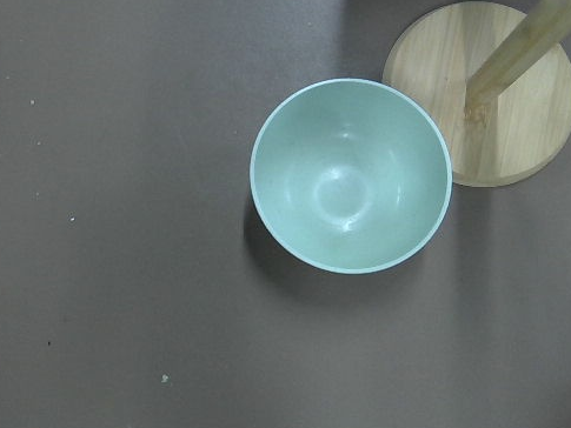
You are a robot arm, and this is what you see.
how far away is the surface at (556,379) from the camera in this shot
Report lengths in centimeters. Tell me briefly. Seen from the camera, the surface at (556,379) lies at a depth of 40.0 centimeters.
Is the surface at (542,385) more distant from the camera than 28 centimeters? yes
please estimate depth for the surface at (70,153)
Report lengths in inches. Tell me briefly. The range from the camera to the surface at (70,153) is 16.5 inches.
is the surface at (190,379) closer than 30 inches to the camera yes
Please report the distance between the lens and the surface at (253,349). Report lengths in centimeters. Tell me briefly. The surface at (253,349) is at a depth of 39.8 centimeters.
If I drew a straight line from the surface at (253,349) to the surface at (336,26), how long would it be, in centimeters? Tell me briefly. The surface at (253,349) and the surface at (336,26) are 26.3 centimeters apart.
